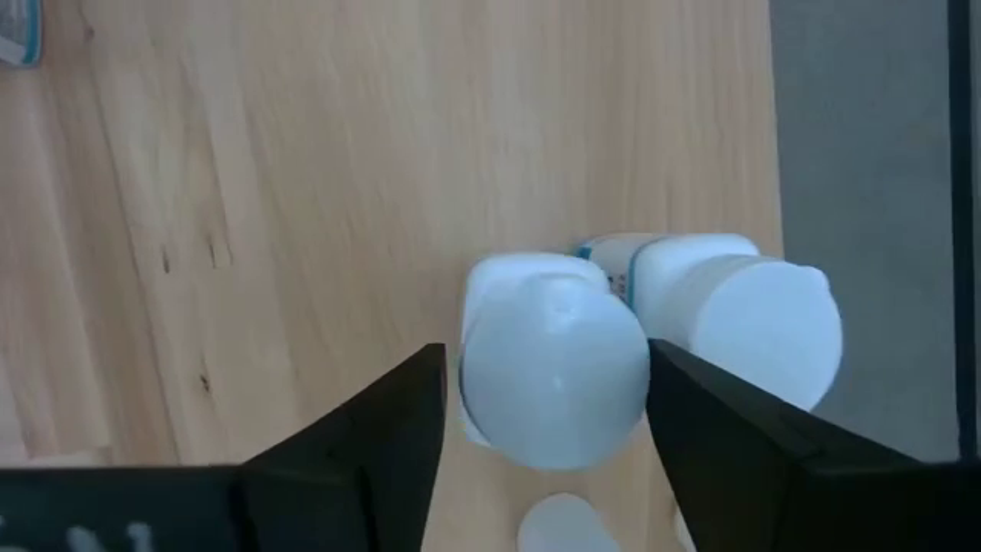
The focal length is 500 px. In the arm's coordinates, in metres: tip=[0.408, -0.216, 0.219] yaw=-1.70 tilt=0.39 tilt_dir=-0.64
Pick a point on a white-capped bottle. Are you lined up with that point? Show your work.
White-capped bottle: at (547, 361)
Where the gripper would land: (543, 364)
Error right in the image ≈ -0.003 m
Error up in the image ≈ 0.004 m
Image right, in the arm's axes = (cos(yaw), sin(yaw)) = (cos(-1.70), sin(-1.70)) = (-0.129, -0.992)
Image up, in the arm's axes = (-sin(yaw), cos(yaw)) = (0.992, -0.129)
Move = error right × image right + error up × image up = -0.003 × (-0.129, -0.992) + 0.004 × (0.992, -0.129) = (0.004, 0.002) m
Goal = tip + move = (0.408, -0.216) + (0.004, 0.002) = (0.412, -0.214) m
Length of the move = √(0.004² + 0.002²) = 0.004 m
Lined up (within 0.02 m)? 0.004 < 0.02, so yes
